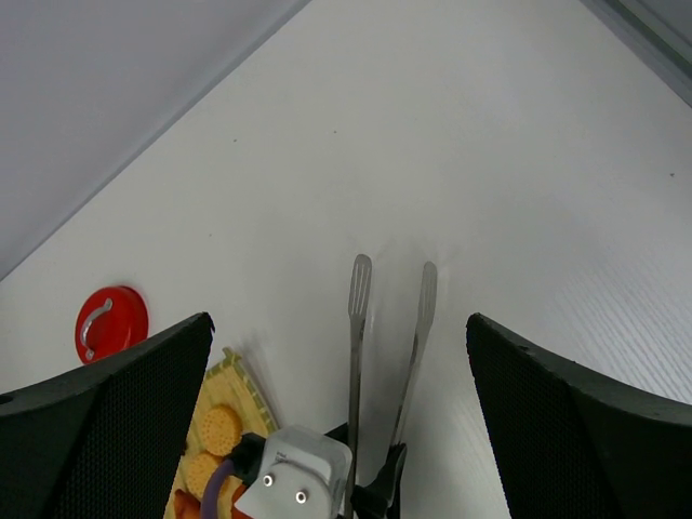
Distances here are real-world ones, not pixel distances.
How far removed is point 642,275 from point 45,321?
0.707 m

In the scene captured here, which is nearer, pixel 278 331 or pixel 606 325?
pixel 606 325

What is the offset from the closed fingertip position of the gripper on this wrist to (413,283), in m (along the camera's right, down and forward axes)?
(0.064, -0.002, 0.230)

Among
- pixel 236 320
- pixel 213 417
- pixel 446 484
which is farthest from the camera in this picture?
pixel 236 320

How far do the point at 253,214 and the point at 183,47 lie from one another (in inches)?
8.78

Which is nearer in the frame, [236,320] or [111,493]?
[111,493]

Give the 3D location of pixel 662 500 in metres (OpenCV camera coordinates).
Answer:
(0.046, 0.035, 0.061)

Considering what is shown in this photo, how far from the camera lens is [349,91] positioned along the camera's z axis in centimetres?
44.3

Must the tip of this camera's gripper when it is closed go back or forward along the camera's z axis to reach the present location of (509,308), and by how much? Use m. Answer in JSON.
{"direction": "forward", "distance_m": 0.194}

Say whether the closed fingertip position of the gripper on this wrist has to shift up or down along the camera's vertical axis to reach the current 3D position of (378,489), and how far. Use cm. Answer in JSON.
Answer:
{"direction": "down", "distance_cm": 11.7}

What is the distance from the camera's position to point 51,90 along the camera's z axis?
467 millimetres

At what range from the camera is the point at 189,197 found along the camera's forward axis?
0.515 metres

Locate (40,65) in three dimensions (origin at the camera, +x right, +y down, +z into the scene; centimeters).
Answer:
(-32.1, -20.8, 44.0)

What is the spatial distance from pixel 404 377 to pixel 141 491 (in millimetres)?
291

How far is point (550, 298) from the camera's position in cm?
33.2

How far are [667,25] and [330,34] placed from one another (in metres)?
0.312

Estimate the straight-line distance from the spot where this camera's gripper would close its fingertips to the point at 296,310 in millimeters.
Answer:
281

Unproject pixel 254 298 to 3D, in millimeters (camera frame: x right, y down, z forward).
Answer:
(-97, 38, 449)

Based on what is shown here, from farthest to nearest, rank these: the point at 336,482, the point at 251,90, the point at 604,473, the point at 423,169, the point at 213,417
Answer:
the point at 251,90, the point at 213,417, the point at 423,169, the point at 336,482, the point at 604,473

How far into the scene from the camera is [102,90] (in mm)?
494

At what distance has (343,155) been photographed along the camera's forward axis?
0.434 m

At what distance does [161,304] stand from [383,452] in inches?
12.22

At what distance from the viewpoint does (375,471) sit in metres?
0.365

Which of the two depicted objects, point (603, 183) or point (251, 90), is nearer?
point (603, 183)

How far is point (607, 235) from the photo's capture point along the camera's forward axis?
322mm

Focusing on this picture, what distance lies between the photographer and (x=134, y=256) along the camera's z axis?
539 millimetres

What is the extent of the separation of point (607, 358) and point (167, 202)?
1.622ft
